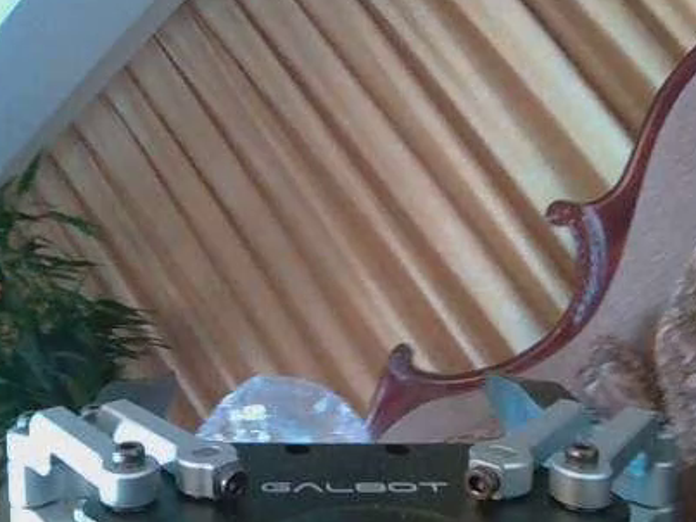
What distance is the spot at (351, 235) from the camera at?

2.4 metres

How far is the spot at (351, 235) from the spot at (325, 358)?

0.5 metres

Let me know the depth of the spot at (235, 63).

2.5 metres

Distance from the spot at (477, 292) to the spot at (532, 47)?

0.8 metres

